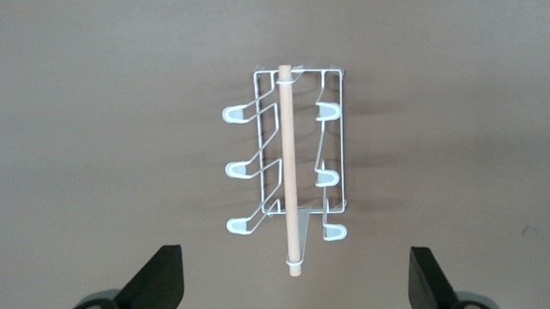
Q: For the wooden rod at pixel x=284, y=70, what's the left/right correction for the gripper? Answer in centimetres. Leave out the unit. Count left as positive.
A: 2.8
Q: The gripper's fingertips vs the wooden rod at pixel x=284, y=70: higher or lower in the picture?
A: lower
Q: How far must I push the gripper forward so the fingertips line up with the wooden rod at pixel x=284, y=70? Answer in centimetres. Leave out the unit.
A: 25.5
